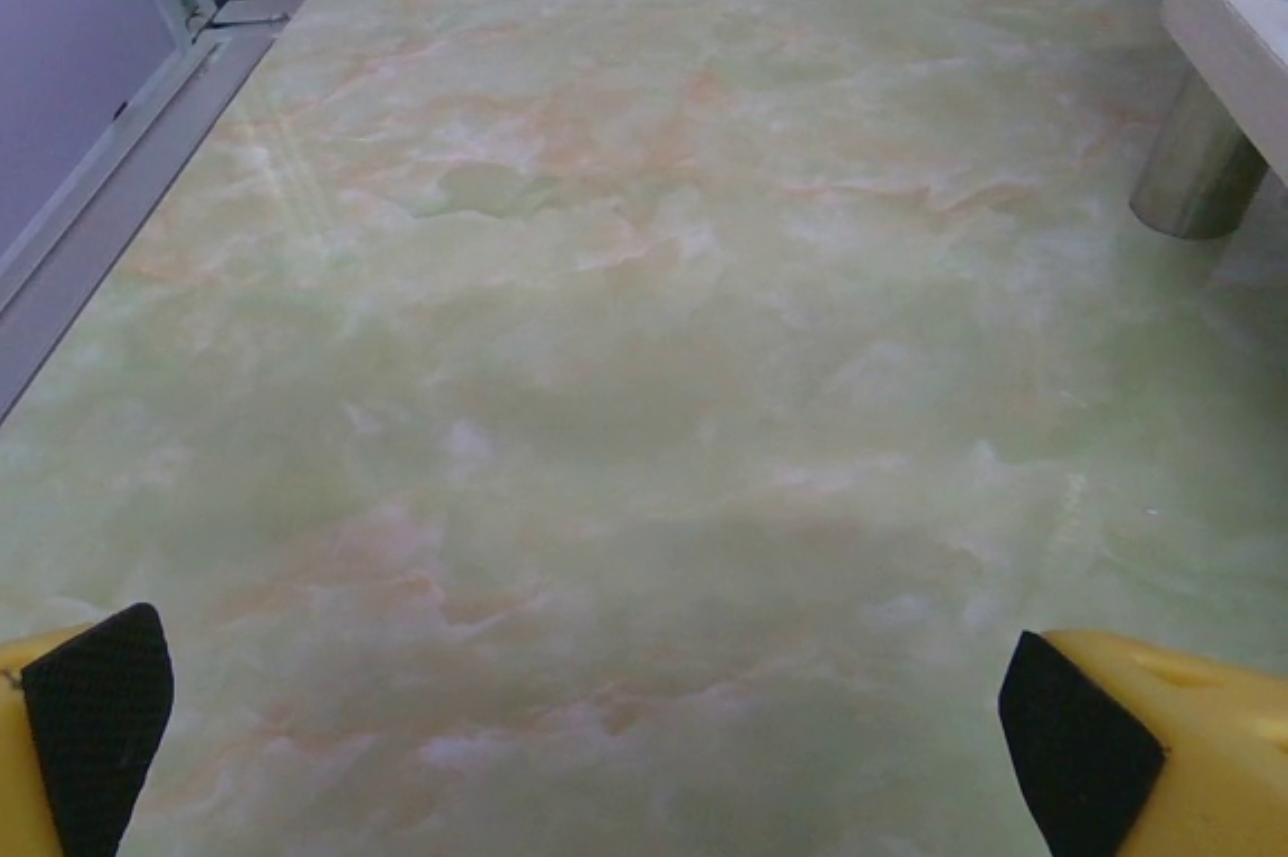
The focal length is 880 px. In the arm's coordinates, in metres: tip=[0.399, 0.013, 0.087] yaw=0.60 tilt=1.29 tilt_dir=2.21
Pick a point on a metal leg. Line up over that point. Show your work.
Metal leg: at (1202, 177)
Going straight down, the gripper lands at: (638, 826)
Gap right in the picture: about 0.142 m
Gap up in the picture: about 0.133 m
Picture right, in the arm's axes = (cos(yaw), sin(yaw)) = (cos(0.60), sin(0.60)) = (0.825, 0.565)
Picture up, in the arm's axes = (-sin(yaw), cos(yaw)) = (-0.565, 0.825)
Move = gap right * picture right + gap up * picture up = 0.142 * (0.825, 0.565) + 0.133 * (-0.565, 0.825) = (0.042, 0.190) m
New position = tip + move = (0.399, 0.013) + (0.042, 0.190) = (0.441, 0.203) m
Length of the move = sqrt(0.042^2 + 0.190^2) = 0.195 m
Lined up before moving (within 0.02 m)? 0.195 >= 0.02, so no
